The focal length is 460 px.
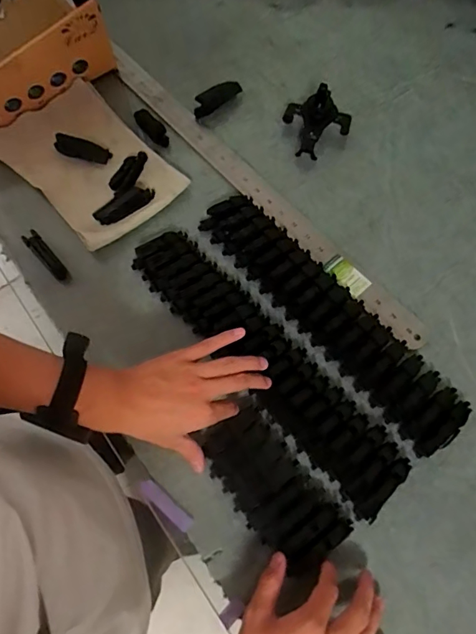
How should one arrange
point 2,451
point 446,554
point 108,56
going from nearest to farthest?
point 2,451 < point 446,554 < point 108,56

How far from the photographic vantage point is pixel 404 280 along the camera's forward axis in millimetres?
603

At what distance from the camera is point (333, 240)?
622 mm

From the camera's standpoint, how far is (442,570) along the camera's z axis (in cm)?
47.8

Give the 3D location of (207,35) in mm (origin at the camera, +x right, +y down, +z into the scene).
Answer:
(-50, -461, 751)

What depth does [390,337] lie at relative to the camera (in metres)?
0.553

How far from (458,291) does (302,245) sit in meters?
0.212

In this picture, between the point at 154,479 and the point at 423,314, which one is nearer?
the point at 154,479

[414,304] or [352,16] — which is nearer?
[414,304]

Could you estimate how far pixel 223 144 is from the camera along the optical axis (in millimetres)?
695

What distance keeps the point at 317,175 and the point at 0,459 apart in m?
0.540

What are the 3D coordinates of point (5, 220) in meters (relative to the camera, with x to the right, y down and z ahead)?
(-0.343, -0.142, 0.675)

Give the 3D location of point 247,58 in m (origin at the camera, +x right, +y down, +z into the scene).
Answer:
(0.016, -0.449, 0.795)

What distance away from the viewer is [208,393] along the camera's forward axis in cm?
45.1

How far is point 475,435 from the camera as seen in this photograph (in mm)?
524

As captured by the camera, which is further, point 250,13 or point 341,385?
point 250,13

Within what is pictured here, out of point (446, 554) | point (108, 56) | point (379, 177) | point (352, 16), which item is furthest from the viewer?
point (352, 16)

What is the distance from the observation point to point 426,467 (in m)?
0.511

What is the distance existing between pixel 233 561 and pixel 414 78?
2.479 feet

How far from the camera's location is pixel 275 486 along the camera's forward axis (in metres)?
0.490

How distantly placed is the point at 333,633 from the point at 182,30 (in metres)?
0.831

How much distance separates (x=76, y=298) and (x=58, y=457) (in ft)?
0.805

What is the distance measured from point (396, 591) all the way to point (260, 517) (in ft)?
0.510
